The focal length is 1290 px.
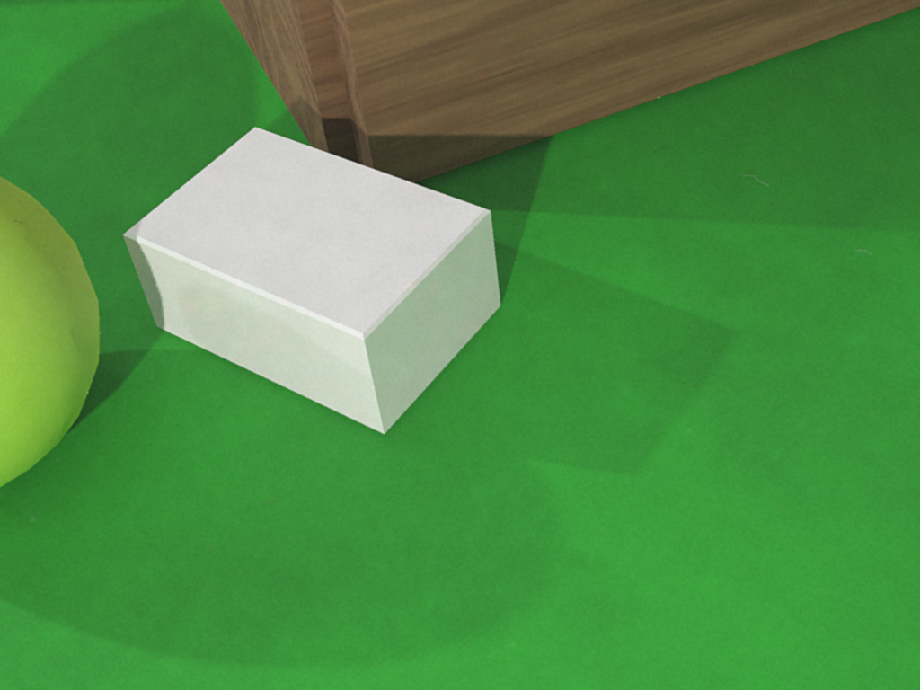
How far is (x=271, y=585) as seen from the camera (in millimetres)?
260

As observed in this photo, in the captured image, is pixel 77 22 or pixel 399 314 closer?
pixel 399 314

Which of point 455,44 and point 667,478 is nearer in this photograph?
point 667,478

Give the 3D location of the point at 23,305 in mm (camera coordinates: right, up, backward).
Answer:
(-85, 8, -251)

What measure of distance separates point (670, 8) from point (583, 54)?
2.7cm

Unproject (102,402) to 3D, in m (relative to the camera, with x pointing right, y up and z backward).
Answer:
(-0.084, -0.014, -0.301)

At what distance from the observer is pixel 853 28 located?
374mm

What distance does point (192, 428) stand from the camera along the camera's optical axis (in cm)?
29.3

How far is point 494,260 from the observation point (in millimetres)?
299

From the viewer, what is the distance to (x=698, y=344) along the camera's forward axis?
0.970 feet

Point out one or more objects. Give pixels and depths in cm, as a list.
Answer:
- box [319,274]: 27.9 cm

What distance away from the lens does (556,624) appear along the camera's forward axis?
247mm

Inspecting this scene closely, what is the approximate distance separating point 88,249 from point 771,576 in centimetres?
19.7

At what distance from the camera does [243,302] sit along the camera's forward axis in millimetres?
283

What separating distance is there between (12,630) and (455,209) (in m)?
0.129

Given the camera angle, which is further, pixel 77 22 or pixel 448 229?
pixel 77 22

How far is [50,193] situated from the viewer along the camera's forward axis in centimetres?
36.2

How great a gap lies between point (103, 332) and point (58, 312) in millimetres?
61
